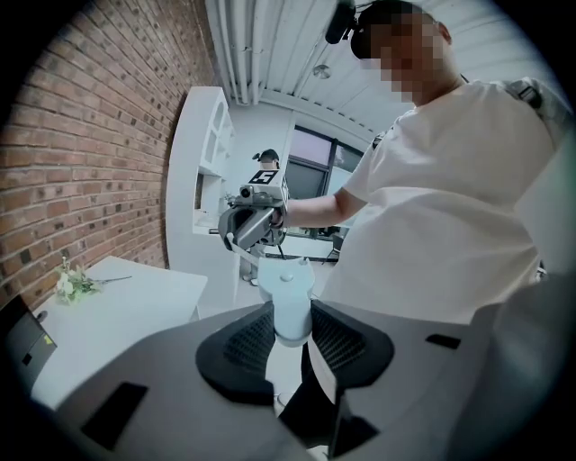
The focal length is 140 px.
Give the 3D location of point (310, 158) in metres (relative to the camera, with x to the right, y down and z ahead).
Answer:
(0.374, -1.451, 2.379)

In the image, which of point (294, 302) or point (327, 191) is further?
point (327, 191)

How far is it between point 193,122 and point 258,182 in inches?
41.12

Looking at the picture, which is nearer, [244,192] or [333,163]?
[244,192]

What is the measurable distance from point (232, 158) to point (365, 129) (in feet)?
8.449

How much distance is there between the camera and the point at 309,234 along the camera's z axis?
283.2cm

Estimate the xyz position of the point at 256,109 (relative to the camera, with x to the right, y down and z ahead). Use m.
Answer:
(-0.549, -2.003, 1.693)

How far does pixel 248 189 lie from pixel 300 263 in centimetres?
18.3

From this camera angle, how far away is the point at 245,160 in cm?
188.2

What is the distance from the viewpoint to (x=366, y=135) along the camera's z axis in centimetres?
215.1

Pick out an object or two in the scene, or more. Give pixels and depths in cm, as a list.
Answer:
- tape measure (288, 302): 11.0 cm

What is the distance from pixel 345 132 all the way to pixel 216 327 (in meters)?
3.030

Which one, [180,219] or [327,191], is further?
[327,191]

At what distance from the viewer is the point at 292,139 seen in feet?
7.163

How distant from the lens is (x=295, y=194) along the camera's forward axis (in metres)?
2.484

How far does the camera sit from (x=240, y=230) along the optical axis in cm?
19.3

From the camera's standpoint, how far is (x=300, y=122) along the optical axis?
205.1 centimetres

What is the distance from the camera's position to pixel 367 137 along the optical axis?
7.112 feet
